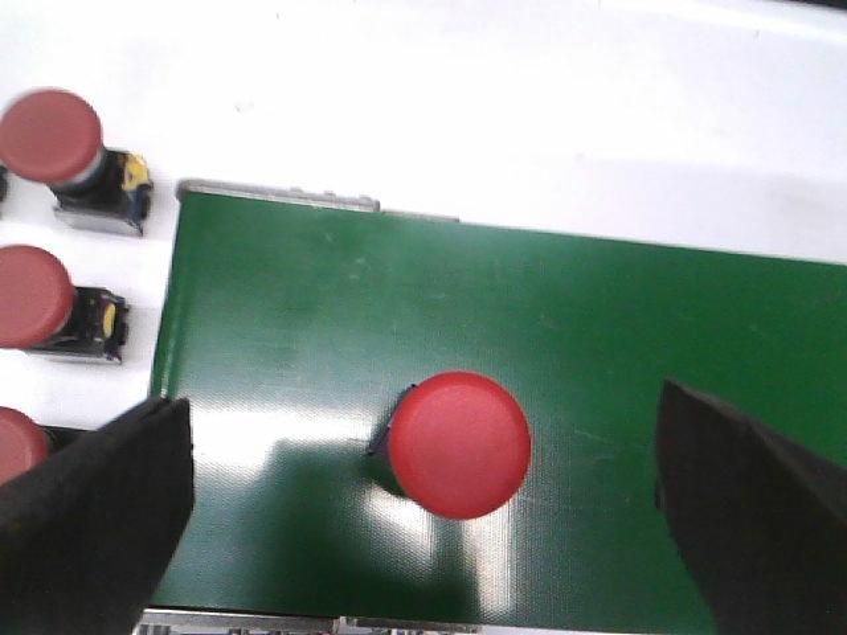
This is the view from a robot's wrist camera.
[request] how wide would u say the red button at (459, 443) is
(in m) Number only.
[reply] 0.035
[request] How far is the red button at (459, 443) from where the picture was taken (m)? Number only.
[reply] 0.158
